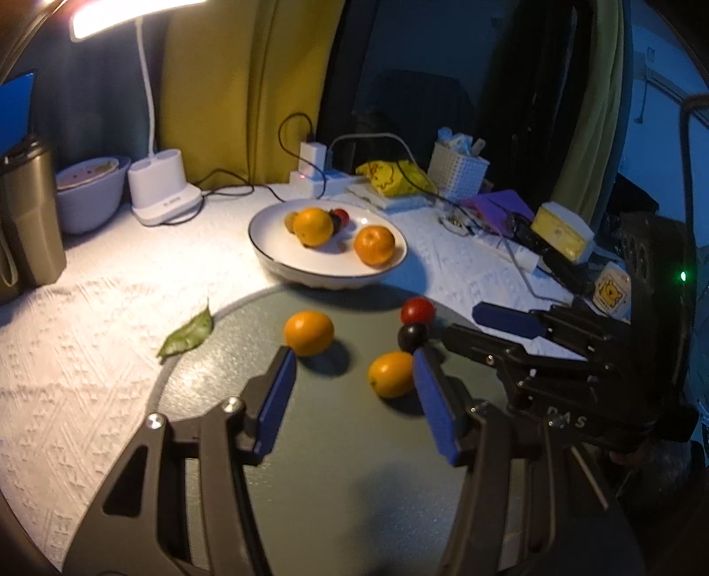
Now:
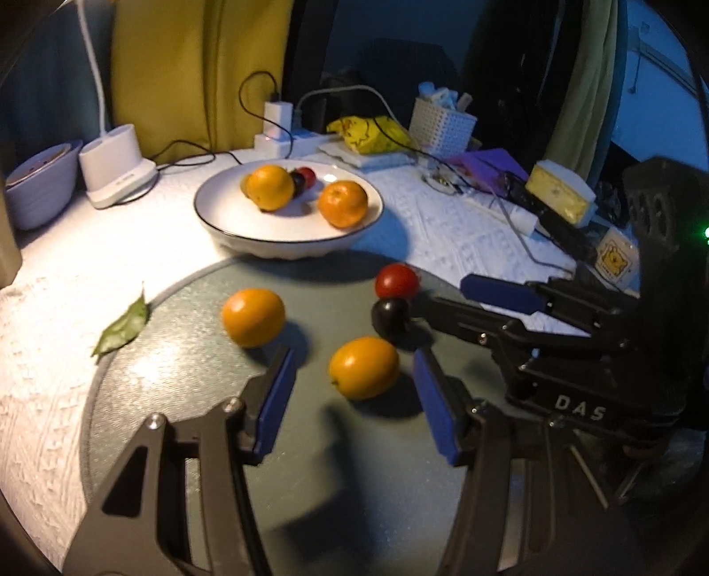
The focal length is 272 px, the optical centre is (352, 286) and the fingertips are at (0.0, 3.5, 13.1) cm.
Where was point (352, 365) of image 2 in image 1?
[386, 371]
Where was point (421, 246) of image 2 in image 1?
[436, 282]
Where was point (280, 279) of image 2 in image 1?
[325, 305]
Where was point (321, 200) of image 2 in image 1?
[357, 241]
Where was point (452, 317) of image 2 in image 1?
[464, 341]
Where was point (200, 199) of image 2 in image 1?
[253, 230]
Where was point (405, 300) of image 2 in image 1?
[424, 325]
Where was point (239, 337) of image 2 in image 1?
[298, 348]
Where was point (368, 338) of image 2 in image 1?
[397, 353]
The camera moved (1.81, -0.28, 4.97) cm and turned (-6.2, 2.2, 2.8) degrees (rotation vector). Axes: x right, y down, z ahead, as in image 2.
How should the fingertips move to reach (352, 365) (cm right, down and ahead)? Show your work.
Same point in image 1: (386, 371)
Lens distortion: small
Without the rotation = (386, 371) rotated by (6.2, -2.2, -2.8) degrees = (378, 338)
Parallax in y = 338 − 365 = -27 px
Pixels from centre = 338 − 286 = 52 px
Depth = (focal length × move down − pixels from centre × move ahead) / parallax = (272 × (-0.28) − 52 × 4.97) / (-27) = (-76.16 − 258.44) / (-27) = -334.6 / (-27) = 12.4 cm
Right of the camera = (x − centre x) × depth / focal length = (352 − 352) × 12.4 / 272 = 0.0 cm
Down from the camera = (y − centre y) × depth / focal length = (365 − 286) × 12.4 / 272 = 3.6 cm
Offset = (right, down, depth) − fingertips = (0.0, 3.6, 12.4) − (0.0, 3.5, 13.1) = (0.0, 0.1, -0.7) cm
Between the fingers? yes
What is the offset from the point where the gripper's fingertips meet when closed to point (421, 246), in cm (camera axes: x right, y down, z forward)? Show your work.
Same point in image 1: (436, 282)
Lens distortion: small
Without the rotation = (436, 282) rotated by (6.2, -2.2, -2.8) degrees = (424, 249)
Parallax in x = 424 − 421 = 3 px, too small to triangulate
Depth ≈ 26.5 cm
Right of the camera ≈ 6.9 cm
Down from the camera ≈ -4.0 cm
Offset = (right, down, depth) − fingertips = (6.9, -4.0, 26.5) − (0.0, 3.5, 13.1) = (6.9, -7.5, 13.4) cm
Between the fingers? no
